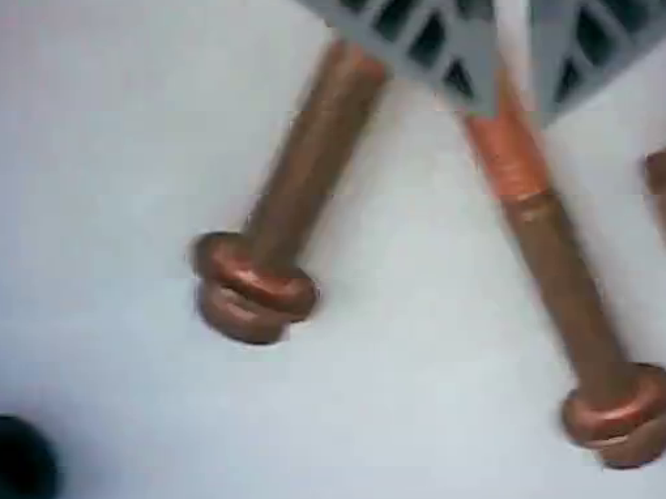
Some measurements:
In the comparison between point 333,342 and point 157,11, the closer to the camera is point 333,342.
